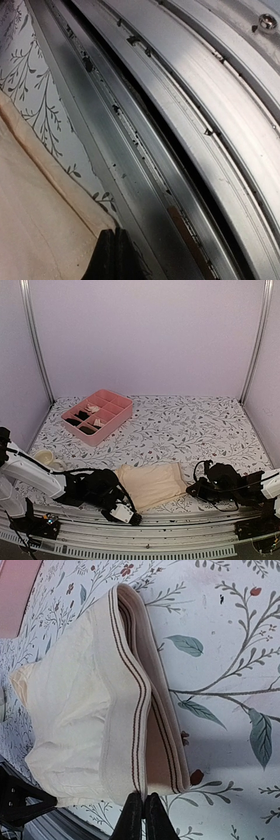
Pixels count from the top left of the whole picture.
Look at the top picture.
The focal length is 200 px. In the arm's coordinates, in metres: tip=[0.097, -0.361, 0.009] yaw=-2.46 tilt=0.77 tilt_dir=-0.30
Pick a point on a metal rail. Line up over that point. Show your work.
Metal rail: at (191, 146)
Where the gripper would land: (117, 236)
Error right in the picture ≈ 0.039 m
Error up in the picture ≈ 0.046 m
Picture right, in the arm's axes = (cos(yaw), sin(yaw)) = (cos(-2.46), sin(-2.46)) = (-0.777, -0.630)
Picture up, in the arm's axes = (-sin(yaw), cos(yaw)) = (0.630, -0.777)
Move = error right * picture right + error up * picture up = 0.039 * (-0.777, -0.630) + 0.046 * (0.630, -0.777) = (-0.001, -0.060) m
Goal = tip + move = (0.097, -0.361) + (-0.001, -0.060) = (0.096, -0.421) m
Length of the move = sqrt((-0.001)^2 + (-0.060)^2) = 0.060 m
Lined up already (within 0.02 m)? 0.060 >= 0.02, so no
